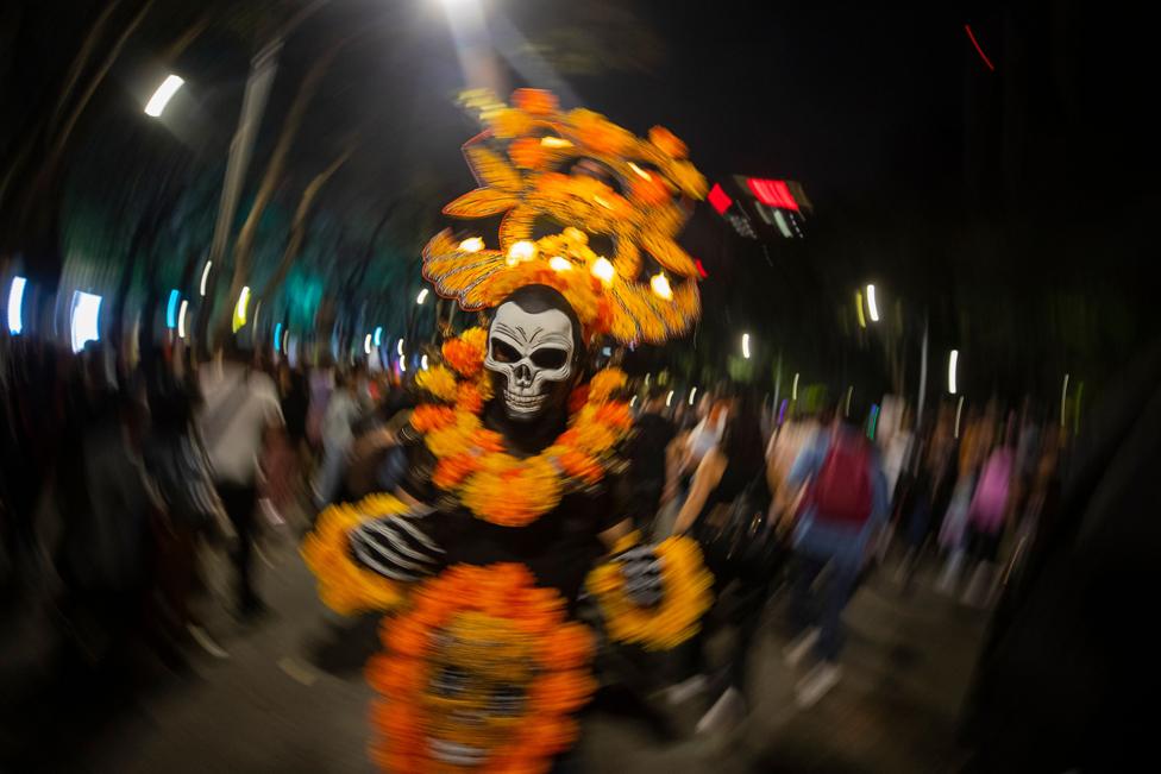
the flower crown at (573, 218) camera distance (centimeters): 129.7
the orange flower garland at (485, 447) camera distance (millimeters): 1310
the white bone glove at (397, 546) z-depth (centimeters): 127.8
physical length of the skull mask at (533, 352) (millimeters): 246
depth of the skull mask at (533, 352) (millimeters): 1318
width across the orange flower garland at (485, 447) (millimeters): 365
